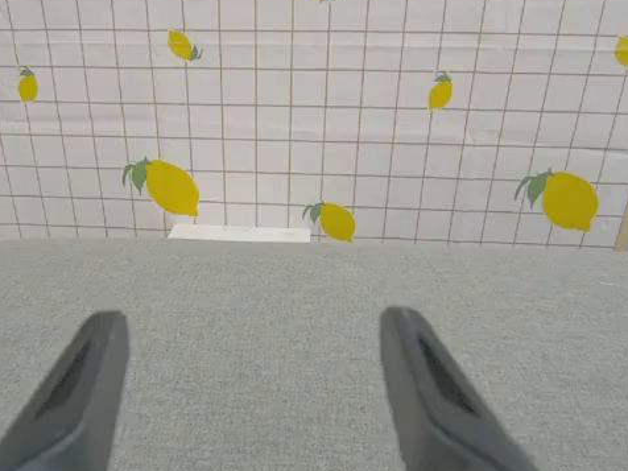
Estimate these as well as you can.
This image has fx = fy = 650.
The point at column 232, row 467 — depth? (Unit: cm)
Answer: 27 cm
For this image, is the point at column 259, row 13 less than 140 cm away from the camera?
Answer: yes
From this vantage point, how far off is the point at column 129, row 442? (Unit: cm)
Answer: 28 cm
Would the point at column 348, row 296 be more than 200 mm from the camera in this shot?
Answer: yes
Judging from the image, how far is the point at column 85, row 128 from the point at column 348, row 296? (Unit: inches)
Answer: 27 in
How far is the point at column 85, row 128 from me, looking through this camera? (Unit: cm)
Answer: 96 cm
